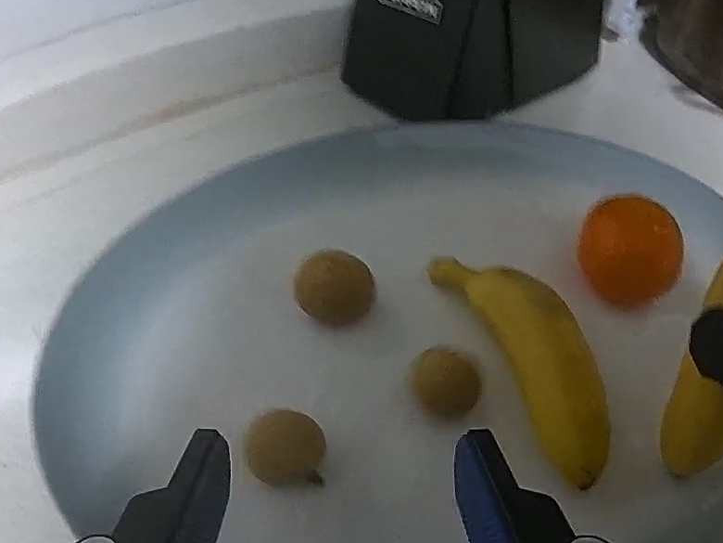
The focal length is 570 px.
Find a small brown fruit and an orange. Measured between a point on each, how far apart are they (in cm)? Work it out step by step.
Small brown fruit: at (286, 446), depth: about 15.7 cm
Orange: at (629, 251), depth: about 19.8 cm
Gap in the image plane: about 13.9 cm
Depth gap = 19.8 - 15.7 = 4.1 cm
Total distance = sqrt(gap in the image plane^2 + depth gap^2) = sqrt(13.9^2 + 4.1^2) = 14.5 cm
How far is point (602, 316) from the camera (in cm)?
21.3
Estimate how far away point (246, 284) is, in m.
0.217
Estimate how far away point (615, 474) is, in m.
0.168
